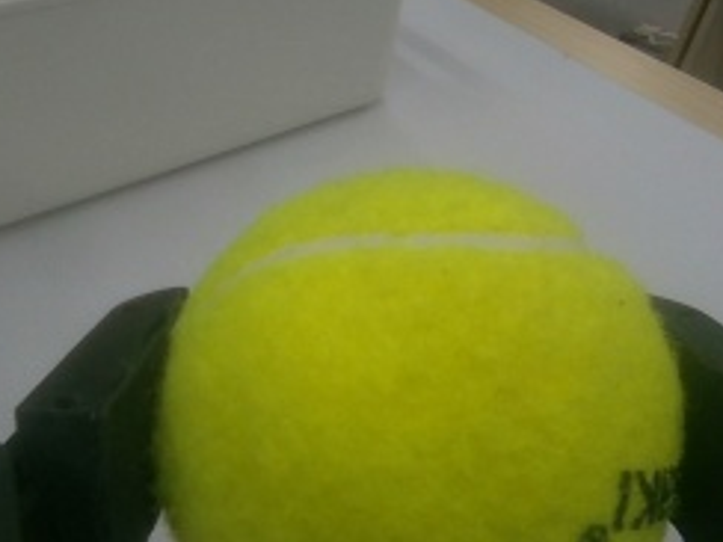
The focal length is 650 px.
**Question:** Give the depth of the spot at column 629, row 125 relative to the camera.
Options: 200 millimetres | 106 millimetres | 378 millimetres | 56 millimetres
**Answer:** 378 millimetres

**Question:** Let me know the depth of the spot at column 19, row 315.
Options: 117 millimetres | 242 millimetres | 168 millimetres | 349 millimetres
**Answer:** 242 millimetres

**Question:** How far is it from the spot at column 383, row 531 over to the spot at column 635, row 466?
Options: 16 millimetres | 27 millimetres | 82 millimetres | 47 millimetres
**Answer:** 27 millimetres

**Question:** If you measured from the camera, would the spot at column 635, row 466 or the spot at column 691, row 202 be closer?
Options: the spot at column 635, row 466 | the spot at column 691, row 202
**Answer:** the spot at column 635, row 466

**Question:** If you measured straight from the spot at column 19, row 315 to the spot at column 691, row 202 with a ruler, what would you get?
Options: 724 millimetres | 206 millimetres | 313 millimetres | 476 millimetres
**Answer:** 313 millimetres

